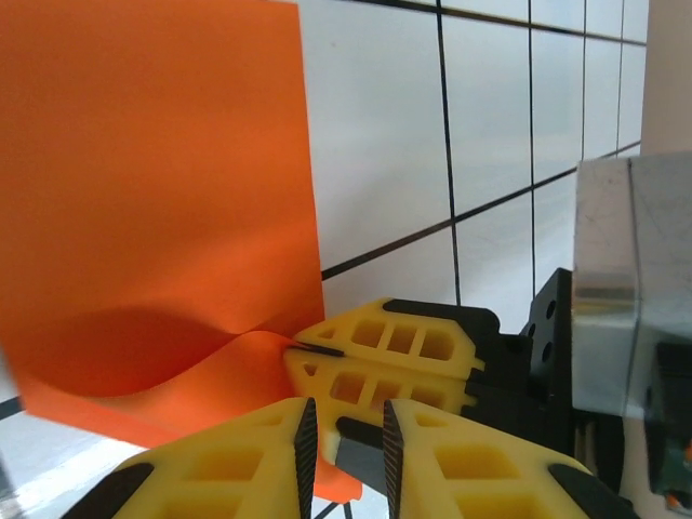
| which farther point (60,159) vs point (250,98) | point (250,98) |
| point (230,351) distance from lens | 13.7 centimeters |
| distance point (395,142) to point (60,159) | 12.6 centimeters |
